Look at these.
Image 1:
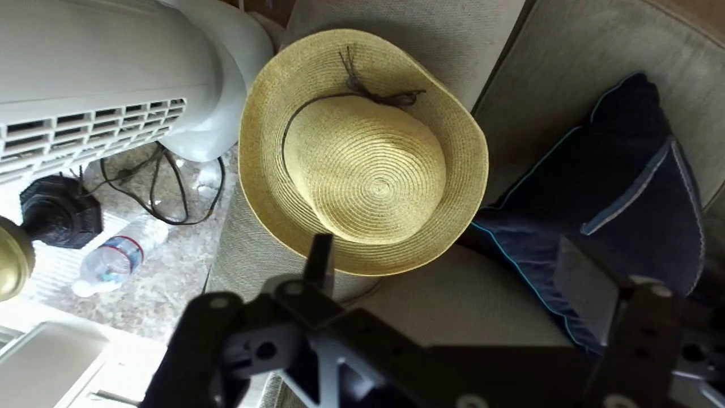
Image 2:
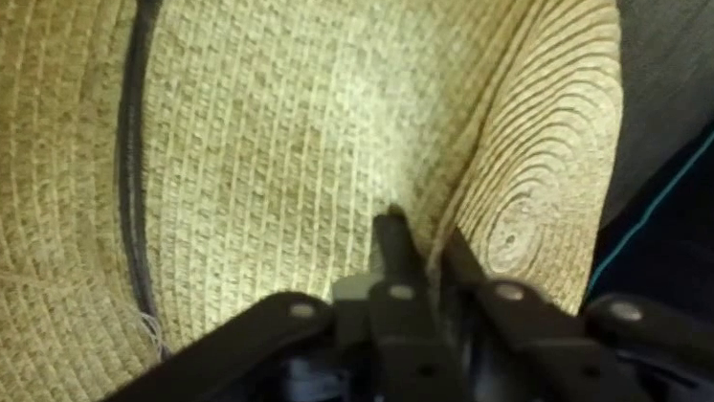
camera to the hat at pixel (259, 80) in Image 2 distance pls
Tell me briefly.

Close to 17.2 cm.

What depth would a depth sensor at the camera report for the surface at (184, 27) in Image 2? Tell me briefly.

17.5 cm.

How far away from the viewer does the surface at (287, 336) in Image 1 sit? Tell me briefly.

I'd estimate 11.4 cm.

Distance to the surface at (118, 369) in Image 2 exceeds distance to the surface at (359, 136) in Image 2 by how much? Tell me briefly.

3.0 cm more distance.

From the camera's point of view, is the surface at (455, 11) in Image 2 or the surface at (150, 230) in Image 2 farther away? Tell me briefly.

It would be the surface at (150, 230) in Image 2.

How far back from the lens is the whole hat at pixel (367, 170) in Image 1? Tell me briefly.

Approximately 45.0 cm.

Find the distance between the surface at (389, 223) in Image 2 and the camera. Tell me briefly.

Somewhere near 16.1 cm.

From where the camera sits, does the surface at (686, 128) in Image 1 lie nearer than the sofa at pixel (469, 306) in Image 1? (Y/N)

N

